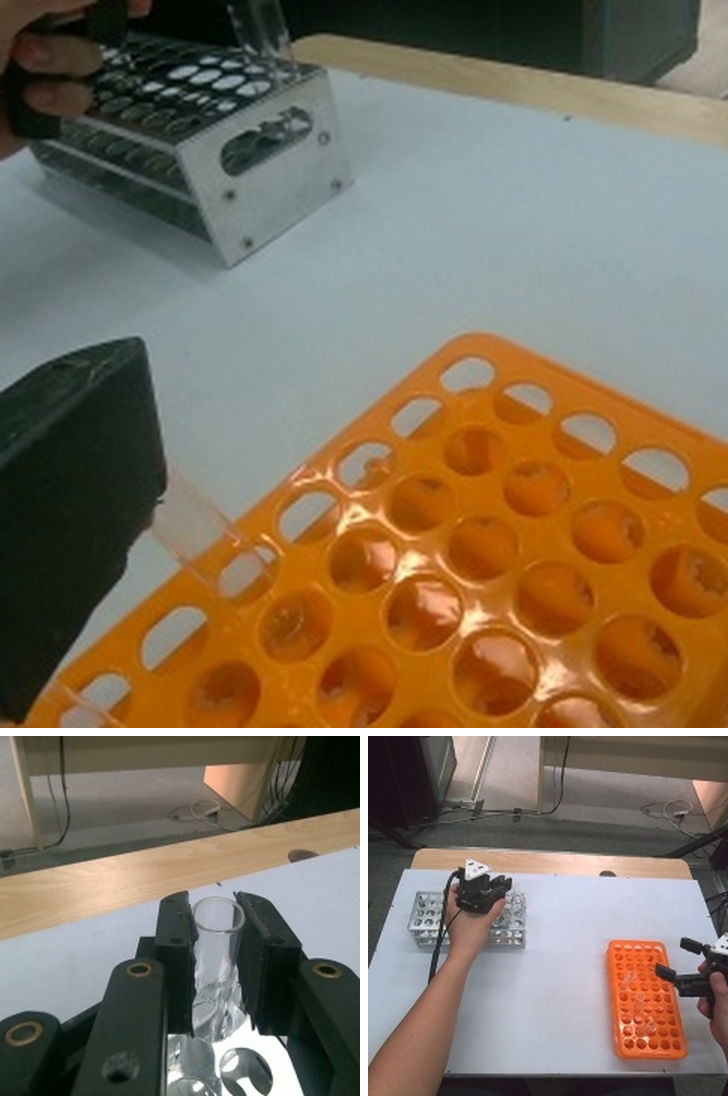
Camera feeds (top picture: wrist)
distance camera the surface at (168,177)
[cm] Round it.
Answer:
Roughly 37 centimetres
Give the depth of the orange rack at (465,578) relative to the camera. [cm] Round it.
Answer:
Roughly 16 centimetres
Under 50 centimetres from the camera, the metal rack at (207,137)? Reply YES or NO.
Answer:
YES
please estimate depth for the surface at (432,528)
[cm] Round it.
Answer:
Roughly 18 centimetres
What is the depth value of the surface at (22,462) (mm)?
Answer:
Roughly 66 millimetres
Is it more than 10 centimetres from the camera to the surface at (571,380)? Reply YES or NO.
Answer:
YES
